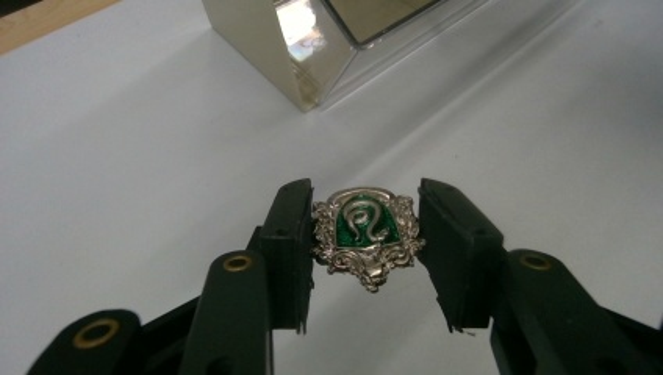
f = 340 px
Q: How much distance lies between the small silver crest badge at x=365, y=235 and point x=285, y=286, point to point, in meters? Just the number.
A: 0.024
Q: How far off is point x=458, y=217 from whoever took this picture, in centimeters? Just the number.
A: 7.6
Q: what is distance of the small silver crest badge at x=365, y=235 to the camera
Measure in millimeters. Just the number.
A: 85
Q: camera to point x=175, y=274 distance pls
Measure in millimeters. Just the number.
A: 181
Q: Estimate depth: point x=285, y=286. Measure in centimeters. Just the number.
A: 7.3
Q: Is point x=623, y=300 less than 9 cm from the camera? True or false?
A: false
